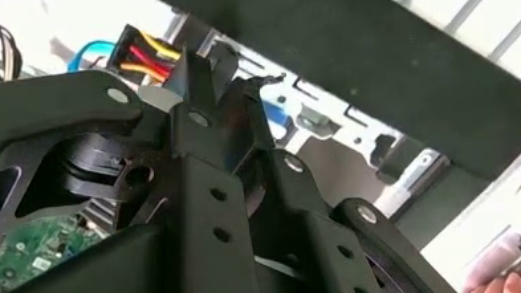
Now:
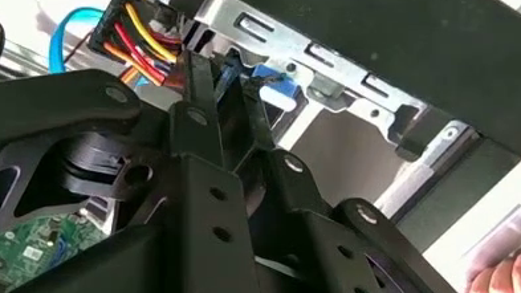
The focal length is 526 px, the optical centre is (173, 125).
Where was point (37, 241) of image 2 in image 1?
[46, 253]
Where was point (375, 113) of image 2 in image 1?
[358, 140]
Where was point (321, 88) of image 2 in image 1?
[310, 116]
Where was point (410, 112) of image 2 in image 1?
[388, 140]
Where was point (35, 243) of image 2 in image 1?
[44, 254]
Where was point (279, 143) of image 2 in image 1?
hidden
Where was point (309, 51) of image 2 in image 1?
[296, 86]
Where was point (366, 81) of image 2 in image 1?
[348, 113]
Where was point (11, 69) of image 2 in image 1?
hidden
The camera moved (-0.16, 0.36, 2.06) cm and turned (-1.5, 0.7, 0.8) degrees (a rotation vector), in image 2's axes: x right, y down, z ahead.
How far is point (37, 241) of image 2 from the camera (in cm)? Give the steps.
In image 1: (46, 253)
Lens distortion: small
Corrected for the turn = (46, 253) rotated by (1.5, -0.7, -0.8) degrees = (42, 241)
Disparity in x = 42 - 37 = 5 px, too small to triangulate
Depth by eye ≈ 40.6 cm
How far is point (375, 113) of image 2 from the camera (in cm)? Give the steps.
In image 1: (358, 140)
Lens distortion: small
Corrected for the turn = (358, 140) rotated by (1.5, -0.7, -0.8) degrees = (351, 124)
Disparity in x = 351 - 375 = -24 px
Pixels from centre = 351 - 173 = 178 px
Depth = (focal length × move right - pixels from centre × move ahead) / disparity = (526 × (-0.16) - 178 × 2.06) / (-24) = (-84.16 - 366.68) / (-24) = -450.84 / (-24) = 18.8 cm
